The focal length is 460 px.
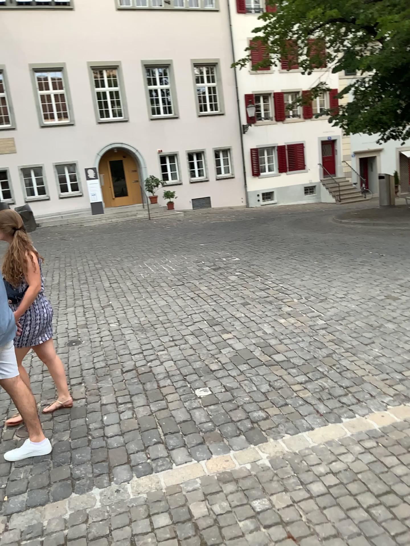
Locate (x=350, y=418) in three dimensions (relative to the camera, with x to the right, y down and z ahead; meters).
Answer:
(1.03, 1.04, 3.24)

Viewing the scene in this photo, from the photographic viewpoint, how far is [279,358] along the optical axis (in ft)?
14.1

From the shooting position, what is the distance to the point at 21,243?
131 inches

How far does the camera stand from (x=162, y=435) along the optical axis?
3250 millimetres

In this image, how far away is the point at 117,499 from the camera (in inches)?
104

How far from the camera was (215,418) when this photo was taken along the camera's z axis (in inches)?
134

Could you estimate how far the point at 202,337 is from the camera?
16.3 ft

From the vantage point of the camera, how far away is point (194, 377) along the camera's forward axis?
4.09m

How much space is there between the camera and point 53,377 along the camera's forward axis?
3.70 metres

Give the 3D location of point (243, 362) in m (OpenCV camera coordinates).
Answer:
(0.35, 0.86, 4.28)

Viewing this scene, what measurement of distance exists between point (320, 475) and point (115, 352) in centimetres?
269

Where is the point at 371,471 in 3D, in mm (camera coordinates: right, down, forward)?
(968, 1169, 2662)

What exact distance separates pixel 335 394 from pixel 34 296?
2456 mm

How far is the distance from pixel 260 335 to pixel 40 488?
2.71 m

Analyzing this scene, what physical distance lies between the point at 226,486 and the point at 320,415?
3.21 ft

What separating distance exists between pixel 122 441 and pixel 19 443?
2.59 ft

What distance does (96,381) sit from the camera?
4152 millimetres
